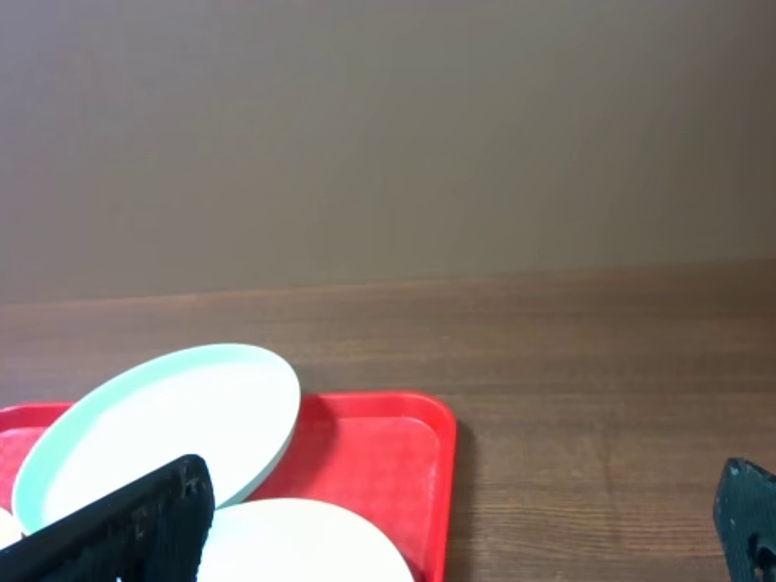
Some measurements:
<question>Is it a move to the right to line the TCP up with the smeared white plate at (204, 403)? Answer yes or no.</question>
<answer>no</answer>
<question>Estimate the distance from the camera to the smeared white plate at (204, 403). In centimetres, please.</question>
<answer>41.5</answer>
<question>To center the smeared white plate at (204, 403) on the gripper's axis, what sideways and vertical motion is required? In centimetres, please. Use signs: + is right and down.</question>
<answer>(-20.8, 18.4)</answer>
